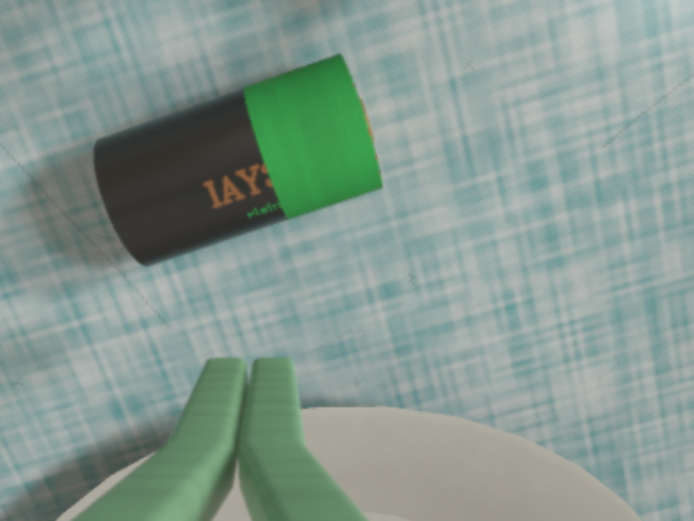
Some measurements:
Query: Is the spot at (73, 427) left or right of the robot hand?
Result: left
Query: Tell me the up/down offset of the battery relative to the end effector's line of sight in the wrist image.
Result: up: 3.4 cm
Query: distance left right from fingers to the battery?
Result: left: 0.5 cm
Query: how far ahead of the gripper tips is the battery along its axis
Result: 3.8 cm
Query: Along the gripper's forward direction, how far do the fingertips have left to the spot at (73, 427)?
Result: 7.0 cm
